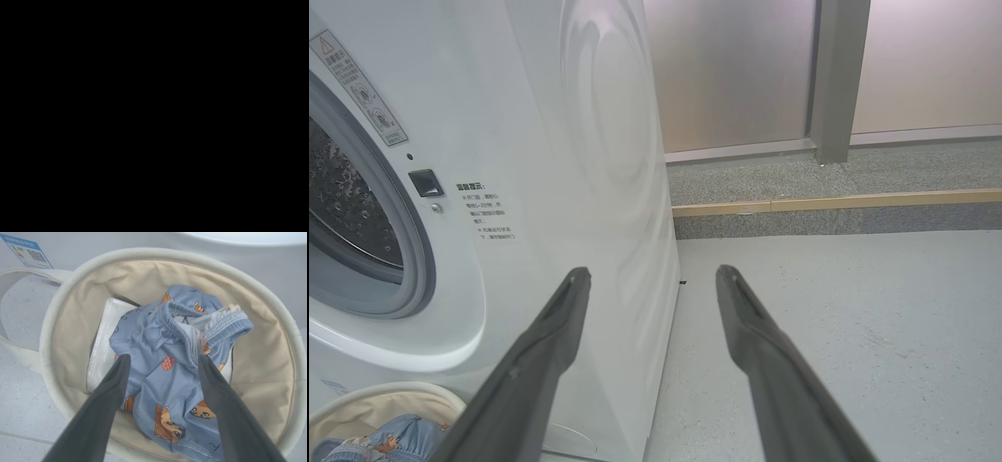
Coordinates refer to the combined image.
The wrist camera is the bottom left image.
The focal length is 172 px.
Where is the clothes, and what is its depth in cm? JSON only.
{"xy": [156, 334], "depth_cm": 19.2}
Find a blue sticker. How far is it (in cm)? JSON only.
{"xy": [26, 250], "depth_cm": 30.3}
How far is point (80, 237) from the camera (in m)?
0.24
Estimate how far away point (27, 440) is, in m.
0.32
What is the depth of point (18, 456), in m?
0.30
